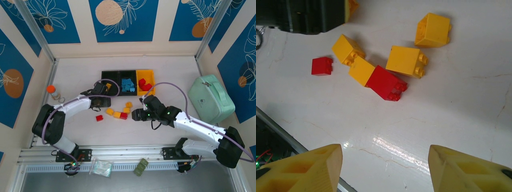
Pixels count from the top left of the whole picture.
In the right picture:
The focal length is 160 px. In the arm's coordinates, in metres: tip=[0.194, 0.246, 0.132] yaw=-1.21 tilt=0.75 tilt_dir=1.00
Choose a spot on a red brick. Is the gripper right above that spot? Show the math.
Red brick: pixel (387, 83)
Going straight down, the gripper lands at: (431, 132)
Offset right in the image ≈ -0.047 m
Offset up in the image ≈ 0.060 m
Image right, in the arm's axes = (cos(yaw), sin(yaw)) = (cos(-1.21), sin(-1.21)) = (0.353, -0.936)
Image up, in the arm's axes = (-sin(yaw), cos(yaw)) = (0.936, 0.353)
Move = offset right × image right + offset up × image up = -0.047 × (0.353, -0.936) + 0.060 × (0.936, 0.353) = (0.040, 0.065) m
Target = tip + move = (0.194, 0.246) + (0.040, 0.065) = (0.234, 0.311) m
Length of the move = √(0.040² + 0.065²) = 0.076 m
Lined up (within 0.02 m)? 0.076 ≥ 0.02, so no
